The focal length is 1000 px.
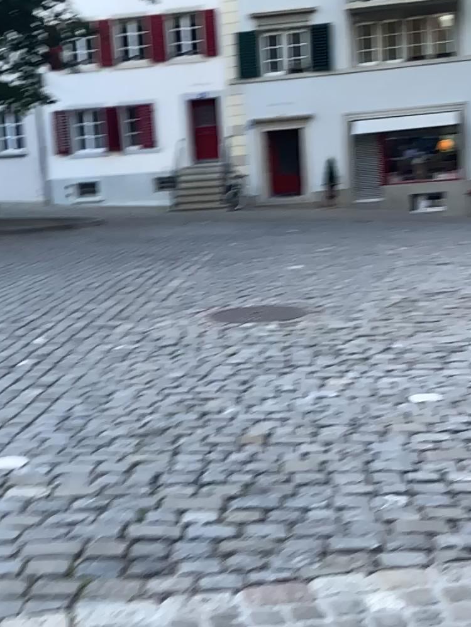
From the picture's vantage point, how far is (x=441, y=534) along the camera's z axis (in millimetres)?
3345

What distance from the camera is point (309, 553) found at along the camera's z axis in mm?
3245

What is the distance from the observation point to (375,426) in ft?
15.1

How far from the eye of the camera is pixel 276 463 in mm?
4163

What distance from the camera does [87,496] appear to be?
386 centimetres

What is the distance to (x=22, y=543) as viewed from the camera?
3.41 metres

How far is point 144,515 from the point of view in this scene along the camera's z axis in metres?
3.64
